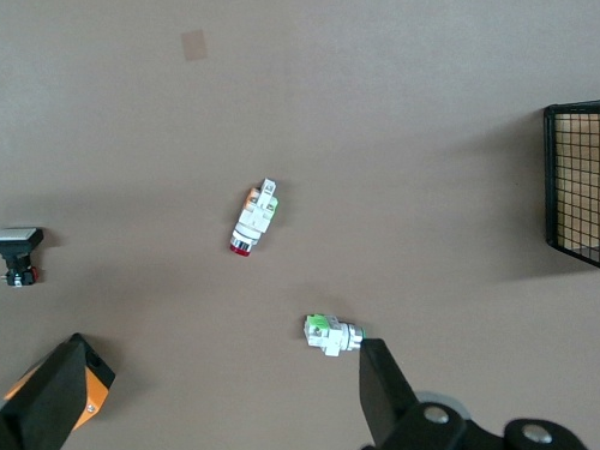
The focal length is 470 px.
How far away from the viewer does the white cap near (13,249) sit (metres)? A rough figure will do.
about 0.47 metres

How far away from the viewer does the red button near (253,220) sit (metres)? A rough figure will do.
about 0.47 metres

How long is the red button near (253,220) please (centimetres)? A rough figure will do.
about 8 centimetres

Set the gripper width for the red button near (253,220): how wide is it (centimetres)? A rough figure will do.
about 3 centimetres

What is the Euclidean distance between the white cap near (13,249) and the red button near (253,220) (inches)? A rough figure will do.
about 10 inches

